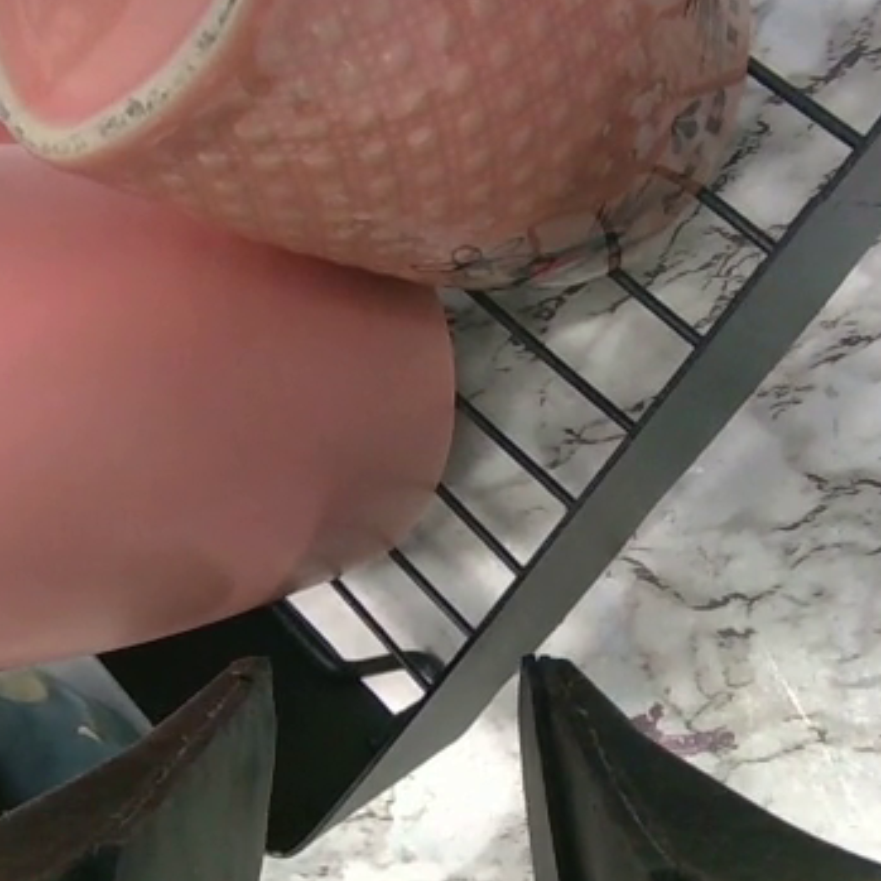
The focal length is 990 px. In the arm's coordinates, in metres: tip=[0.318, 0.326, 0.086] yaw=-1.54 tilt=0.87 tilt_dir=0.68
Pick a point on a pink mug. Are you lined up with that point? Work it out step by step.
Pink mug: pixel (443, 114)
Spot straight below the gripper: (519, 633)
Error right in the image ≈ 0.024 m (measured in the arm's xy plane; from this camera angle, the point appears left of the landing spot)
Error up in the image ≈ 0.074 m
Image right, in the arm's axes = (cos(yaw), sin(yaw)) = (cos(-1.54), sin(-1.54)) = (0.031, -1.000)
Image up, in the arm's axes = (-sin(yaw), cos(yaw)) = (1.000, 0.031)
Move = error right · image right + error up · image up = 0.024 · (0.031, -1.000) + 0.074 · (1.000, 0.031) = (0.075, -0.022) m
Target = tip + move = (0.318, 0.326) + (0.075, -0.022) = (0.393, 0.304) m
Distance to move = √(0.075² + (-0.022)²) = 0.078 m
Lined up (within 0.02 m)? 0.078 ≥ 0.02, so no
